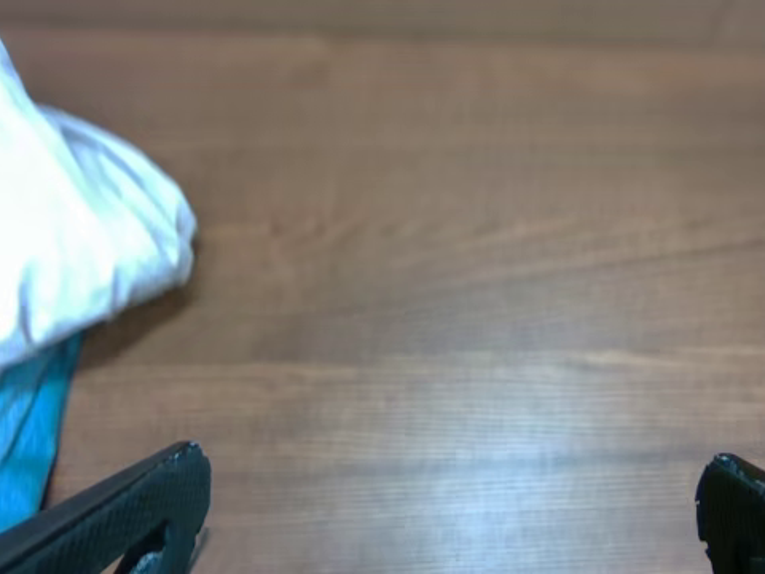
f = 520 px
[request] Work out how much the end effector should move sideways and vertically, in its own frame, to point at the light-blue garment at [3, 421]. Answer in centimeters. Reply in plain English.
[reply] Aligning the claw with the light-blue garment at [3, 421] in the gripper's frame takes 26.2 cm left and 12.8 cm down.
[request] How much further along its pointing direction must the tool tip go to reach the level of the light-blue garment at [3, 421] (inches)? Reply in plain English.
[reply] Ignoring sideways offset, the light-blue garment at [3, 421] is ahead of the fingertips along the approach axis by 6.3 in.
